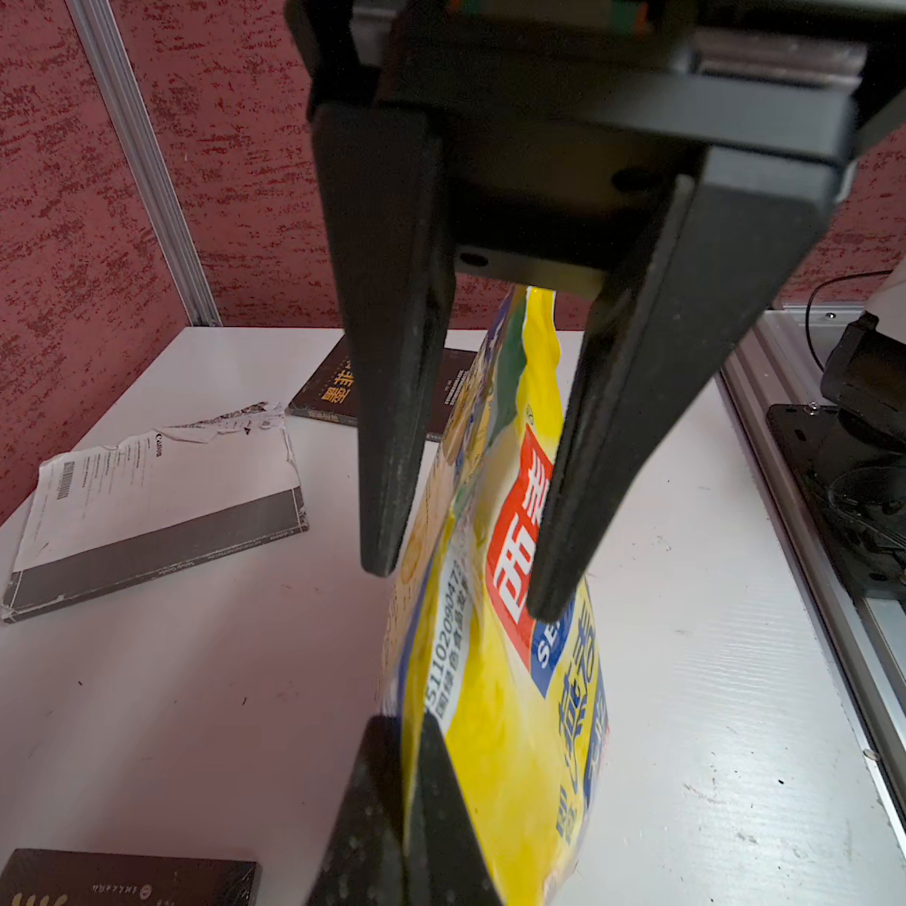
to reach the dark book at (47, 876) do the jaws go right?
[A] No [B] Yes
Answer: A
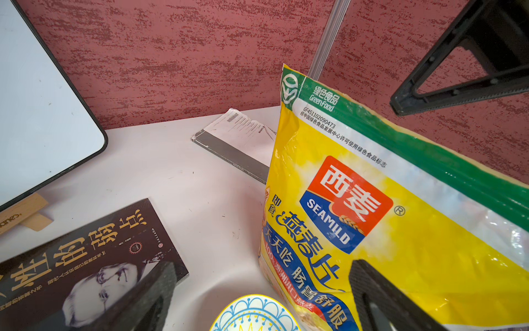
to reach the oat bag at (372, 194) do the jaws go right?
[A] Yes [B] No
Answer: A
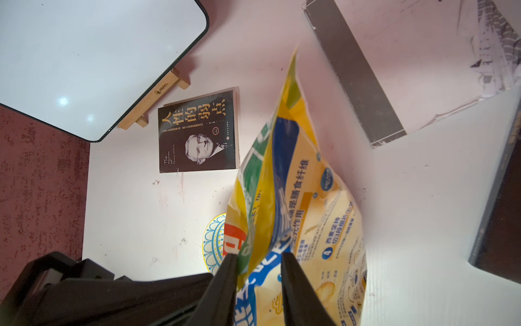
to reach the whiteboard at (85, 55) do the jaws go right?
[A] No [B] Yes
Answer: A
